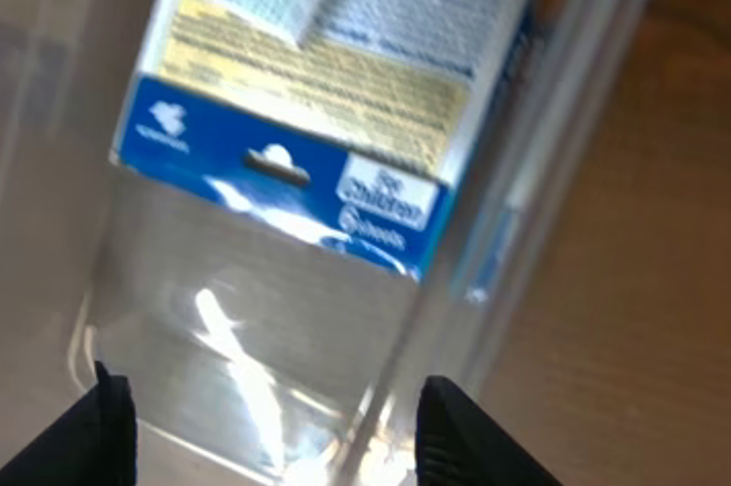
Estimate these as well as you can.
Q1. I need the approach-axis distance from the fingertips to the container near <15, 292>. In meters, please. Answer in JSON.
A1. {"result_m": 0.15}

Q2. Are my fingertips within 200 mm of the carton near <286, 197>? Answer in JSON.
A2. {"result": true}

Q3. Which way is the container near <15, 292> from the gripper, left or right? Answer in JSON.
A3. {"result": "left"}

